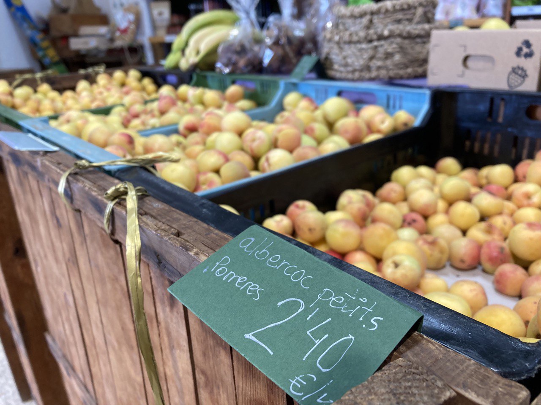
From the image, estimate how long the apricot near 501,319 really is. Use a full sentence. The maximum extent of the apricot near 501,319 is roughly 4.4 centimeters.
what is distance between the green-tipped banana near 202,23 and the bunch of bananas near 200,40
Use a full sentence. Between the green-tipped banana near 202,23 and the bunch of bananas near 200,40, the distance is 8.2 centimeters.
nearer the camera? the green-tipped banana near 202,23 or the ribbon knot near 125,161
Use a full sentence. Of the green-tipped banana near 202,23 and the ribbon knot near 125,161, nearest the camera position is the ribbon knot.
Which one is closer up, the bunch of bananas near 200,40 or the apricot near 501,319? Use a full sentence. Of the bunch of bananas near 200,40 and the apricot near 501,319, the lower depth value goes to the apricot.
